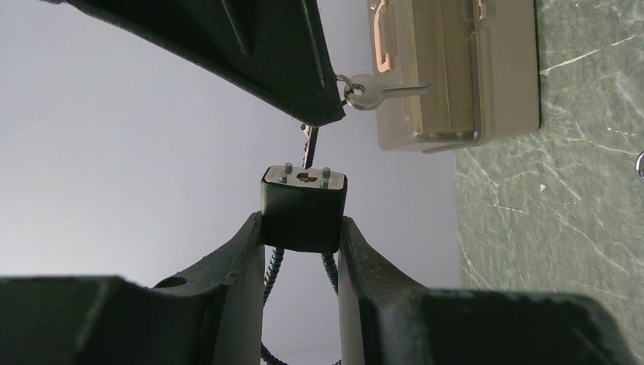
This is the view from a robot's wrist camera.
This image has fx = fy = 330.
I'd like to know the width of the small black padlock. Report lengths in centimeters. No need to be exact. Answer: 3 centimetres
So how far away from us is the thin metal key at (370,90) in this picture? Report lengths in centimeters. No need to be exact. Answer: 12 centimetres
How far from the small black padlock at (302,193) is the thin metal key at (370,90)? Report lengths in centimeters. No need to be exact. Answer: 5 centimetres
